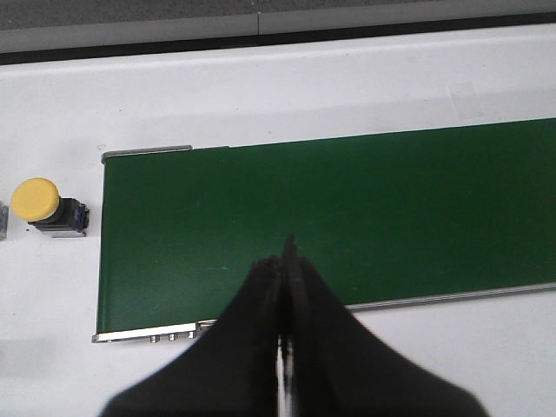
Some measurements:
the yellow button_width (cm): 3.7
